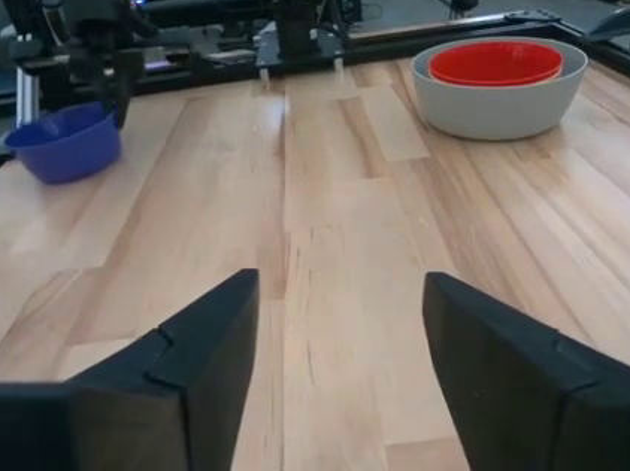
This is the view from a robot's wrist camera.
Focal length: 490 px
The blue bowl near [64, 145] is positioned to the gripper's left.
The grey bowl near [493, 114] is positioned to the gripper's right.
The approach-axis offset between the TCP and the grey bowl near [493, 114] is 0.335 m.
To be level with the blue bowl near [64, 145], the gripper must still advance 0.365 m.
